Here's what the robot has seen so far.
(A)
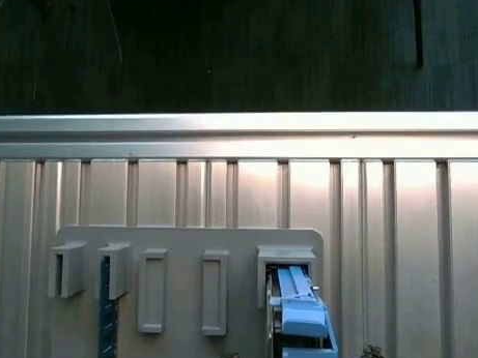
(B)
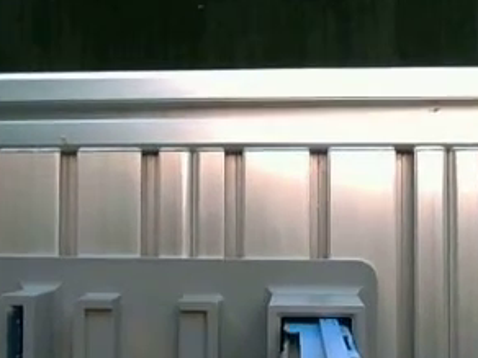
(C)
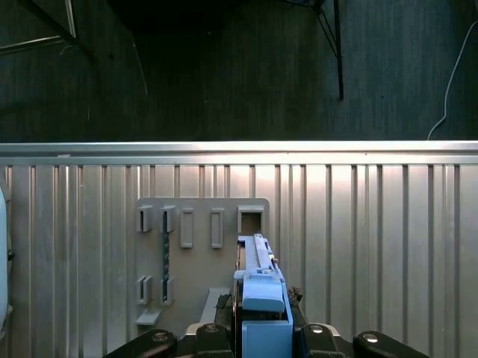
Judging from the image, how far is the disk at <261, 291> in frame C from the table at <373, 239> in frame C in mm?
I get 385 millimeters.

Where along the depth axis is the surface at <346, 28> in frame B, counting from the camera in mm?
I'd estimate 1072 millimeters.

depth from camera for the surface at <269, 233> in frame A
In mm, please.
307 millimeters.

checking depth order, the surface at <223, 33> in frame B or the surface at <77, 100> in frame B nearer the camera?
The surface at <77, 100> in frame B.

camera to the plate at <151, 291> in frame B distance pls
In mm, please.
Around 293 millimeters.

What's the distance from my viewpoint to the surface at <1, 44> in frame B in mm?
About 1146 millimeters.

